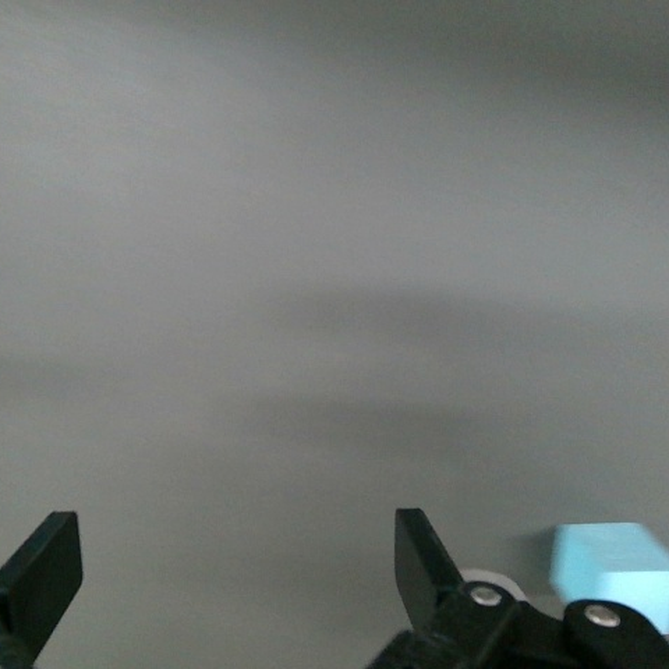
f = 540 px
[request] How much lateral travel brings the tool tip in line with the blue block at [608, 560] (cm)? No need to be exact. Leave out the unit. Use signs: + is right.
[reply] +26
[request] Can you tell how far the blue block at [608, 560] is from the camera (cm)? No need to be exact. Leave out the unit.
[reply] 39
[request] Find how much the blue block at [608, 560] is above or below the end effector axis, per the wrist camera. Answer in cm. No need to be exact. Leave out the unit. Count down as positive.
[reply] +12
